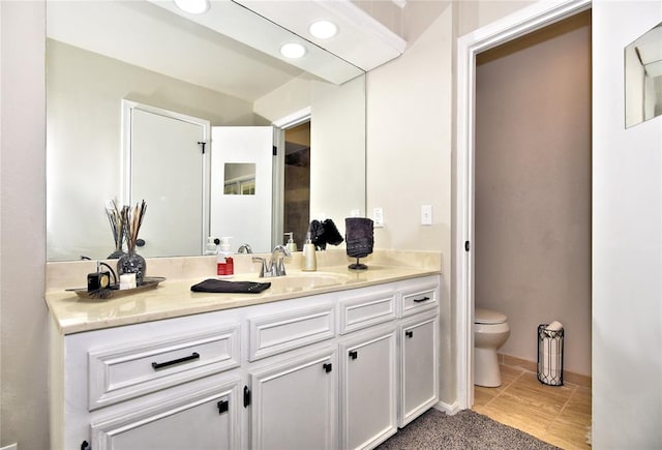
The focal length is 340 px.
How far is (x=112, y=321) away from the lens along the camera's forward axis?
821 millimetres

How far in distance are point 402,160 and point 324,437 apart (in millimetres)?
1580

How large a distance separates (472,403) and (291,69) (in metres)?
2.31

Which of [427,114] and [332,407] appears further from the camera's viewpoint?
[427,114]

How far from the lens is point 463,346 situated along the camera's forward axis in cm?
193

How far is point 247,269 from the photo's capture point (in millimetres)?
1769

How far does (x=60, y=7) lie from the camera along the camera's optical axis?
4.27 ft

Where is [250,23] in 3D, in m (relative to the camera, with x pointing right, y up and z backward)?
(-0.43, 1.07, -1.79)

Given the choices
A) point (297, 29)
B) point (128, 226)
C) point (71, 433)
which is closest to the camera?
point (71, 433)

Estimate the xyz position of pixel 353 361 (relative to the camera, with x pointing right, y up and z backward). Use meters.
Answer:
(0.09, -0.58, -1.43)

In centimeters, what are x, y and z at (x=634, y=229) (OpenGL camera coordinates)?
(118, -2, -131)

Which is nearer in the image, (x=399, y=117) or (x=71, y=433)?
(x=71, y=433)

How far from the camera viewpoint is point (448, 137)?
1.92m

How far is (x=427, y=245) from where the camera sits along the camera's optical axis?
2020 millimetres

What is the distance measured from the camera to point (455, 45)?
195 centimetres

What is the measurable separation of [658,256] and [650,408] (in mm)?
569

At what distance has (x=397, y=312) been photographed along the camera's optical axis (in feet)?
5.40

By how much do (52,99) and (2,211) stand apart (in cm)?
46

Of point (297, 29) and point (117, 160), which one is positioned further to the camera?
point (297, 29)

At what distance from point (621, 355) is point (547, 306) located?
117cm

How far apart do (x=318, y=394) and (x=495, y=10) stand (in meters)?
2.11

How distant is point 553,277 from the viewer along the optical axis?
2.44 metres

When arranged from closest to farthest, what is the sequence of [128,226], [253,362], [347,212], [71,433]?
1. [71,433]
2. [253,362]
3. [128,226]
4. [347,212]
